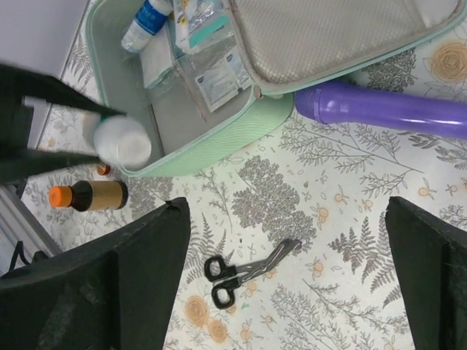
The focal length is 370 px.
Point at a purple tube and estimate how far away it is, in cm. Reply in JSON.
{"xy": [333, 102], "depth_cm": 36.2}
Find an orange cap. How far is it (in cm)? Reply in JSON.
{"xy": [61, 192], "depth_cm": 48.5}
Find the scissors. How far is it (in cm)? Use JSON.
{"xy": [227, 275], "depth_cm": 46.3}
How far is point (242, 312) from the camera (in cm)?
45.3
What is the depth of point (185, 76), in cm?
48.5
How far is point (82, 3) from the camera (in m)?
0.661
